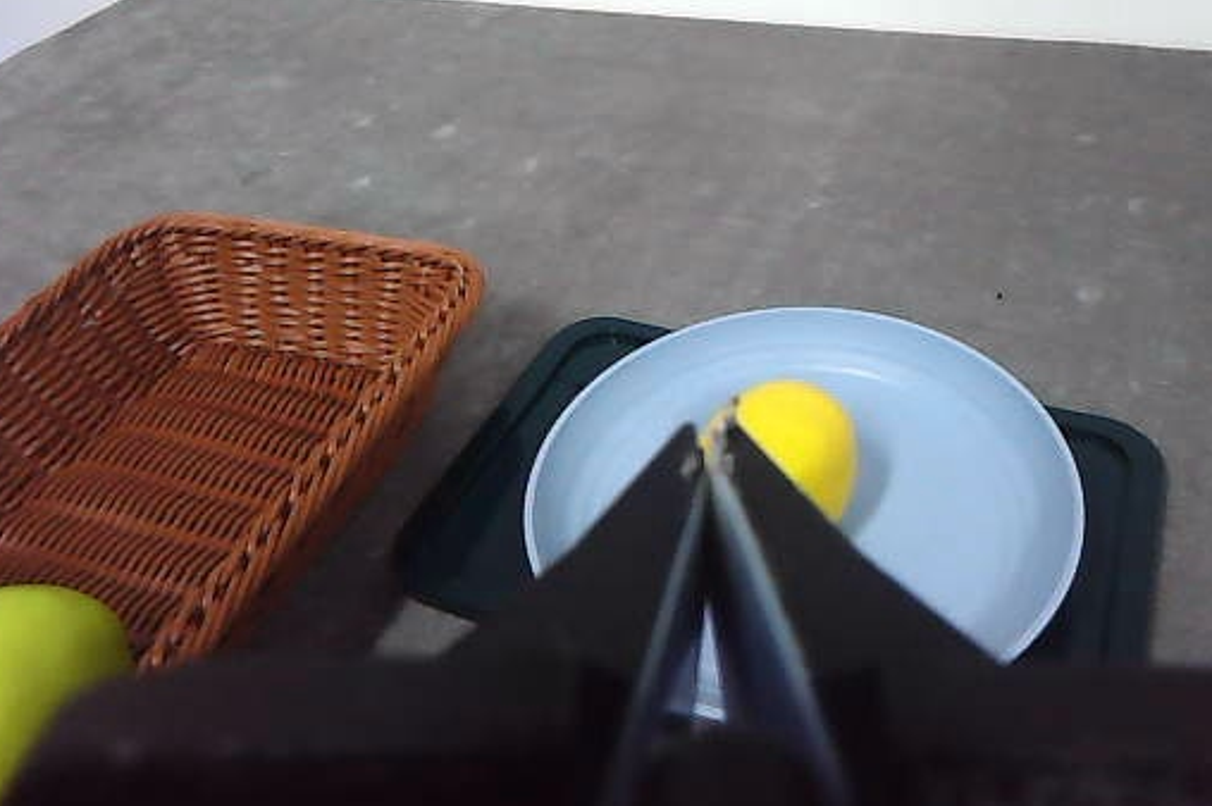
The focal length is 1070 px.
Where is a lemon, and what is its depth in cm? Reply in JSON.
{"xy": [805, 437], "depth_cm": 37.0}
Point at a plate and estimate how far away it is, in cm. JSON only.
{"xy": [953, 499], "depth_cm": 40.1}
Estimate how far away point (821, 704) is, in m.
0.072
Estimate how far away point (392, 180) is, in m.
0.653
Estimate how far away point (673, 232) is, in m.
0.581
